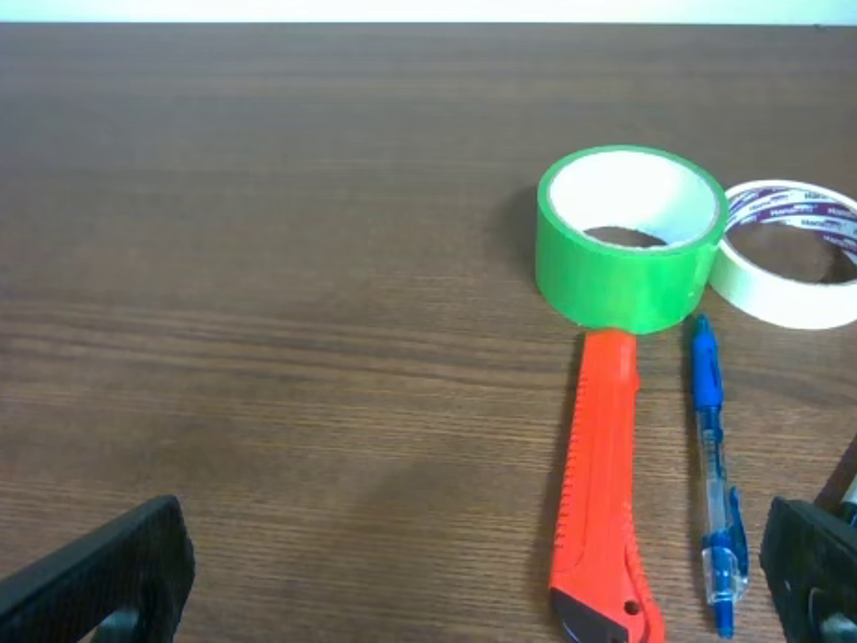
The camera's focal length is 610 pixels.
The breadth of the green tape roll is about 8.1 centimetres.
The camera is separated from the green tape roll by 27.2 centimetres.
